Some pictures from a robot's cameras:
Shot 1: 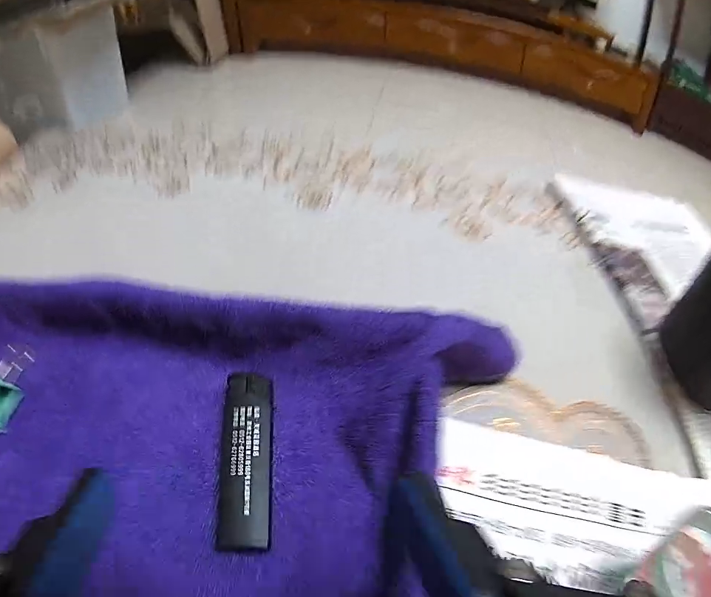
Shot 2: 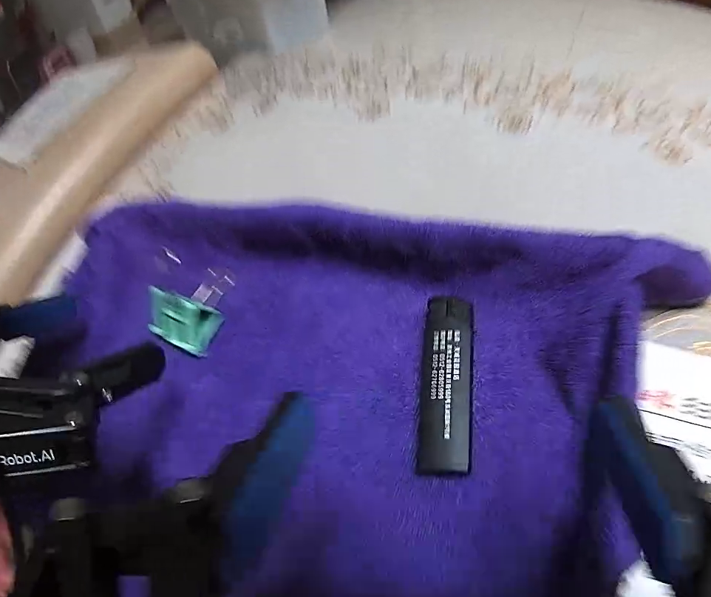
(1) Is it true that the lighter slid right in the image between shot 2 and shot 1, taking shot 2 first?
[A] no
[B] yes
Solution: A
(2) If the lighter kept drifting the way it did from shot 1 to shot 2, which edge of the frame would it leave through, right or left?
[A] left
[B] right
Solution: B
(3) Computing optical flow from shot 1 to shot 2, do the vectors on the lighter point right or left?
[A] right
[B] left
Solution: A
